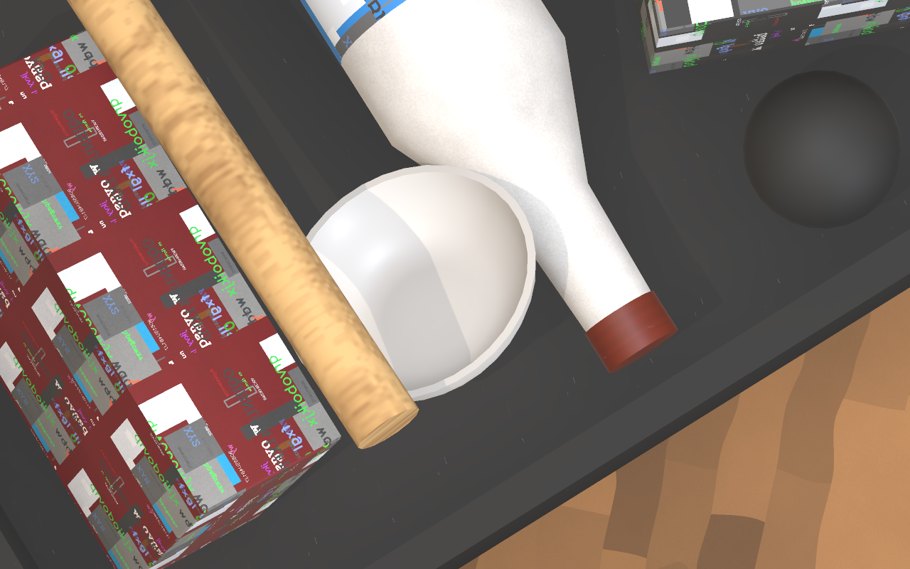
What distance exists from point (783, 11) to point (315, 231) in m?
0.189

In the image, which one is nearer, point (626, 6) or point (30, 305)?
point (30, 305)

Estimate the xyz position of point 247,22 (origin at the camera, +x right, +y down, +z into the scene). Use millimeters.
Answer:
(-80, -101, 1328)

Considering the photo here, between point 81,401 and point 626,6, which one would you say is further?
point 626,6

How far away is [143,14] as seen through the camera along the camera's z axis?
1.228 meters

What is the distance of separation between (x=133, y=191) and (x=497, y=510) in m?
0.172

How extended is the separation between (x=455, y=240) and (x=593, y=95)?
0.298ft

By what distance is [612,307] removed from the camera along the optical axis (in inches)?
49.55

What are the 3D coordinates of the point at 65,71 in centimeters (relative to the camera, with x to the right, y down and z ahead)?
(-13.9, -7.6, 123.4)

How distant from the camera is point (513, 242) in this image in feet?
4.119

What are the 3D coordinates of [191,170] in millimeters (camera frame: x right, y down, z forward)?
(-93, -40, 1214)

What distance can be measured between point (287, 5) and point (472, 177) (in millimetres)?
120

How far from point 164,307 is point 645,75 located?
0.225 meters

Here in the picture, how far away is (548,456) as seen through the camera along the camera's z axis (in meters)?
1.230

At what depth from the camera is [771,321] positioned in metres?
1.238

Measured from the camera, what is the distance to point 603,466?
1239 millimetres

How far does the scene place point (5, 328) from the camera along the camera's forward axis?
1.257 metres

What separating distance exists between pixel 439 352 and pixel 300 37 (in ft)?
0.488

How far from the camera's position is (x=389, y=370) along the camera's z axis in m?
1.194

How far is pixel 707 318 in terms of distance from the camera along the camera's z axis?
1.311 meters
